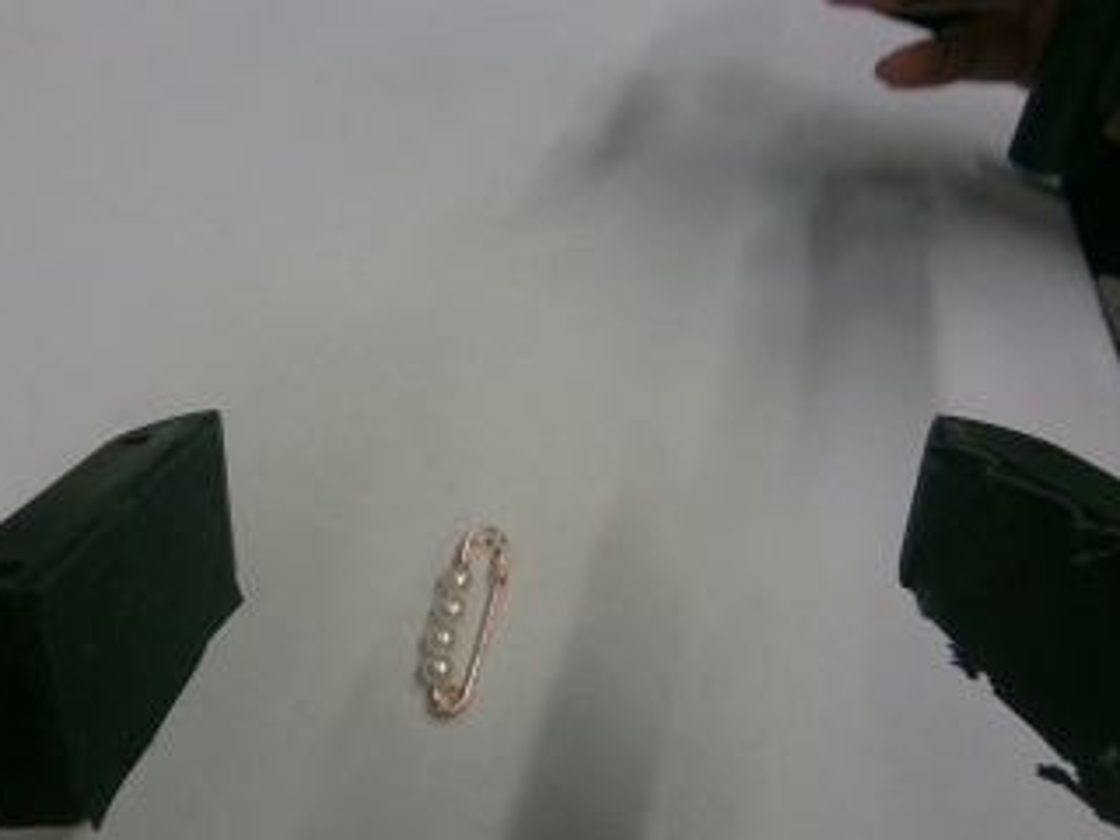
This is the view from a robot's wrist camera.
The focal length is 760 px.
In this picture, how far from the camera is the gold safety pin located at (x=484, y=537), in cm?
It's 15.6 cm away.
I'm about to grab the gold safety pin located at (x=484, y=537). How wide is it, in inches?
Looks like 0.5 in.
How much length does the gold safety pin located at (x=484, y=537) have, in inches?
1.5 in end to end.
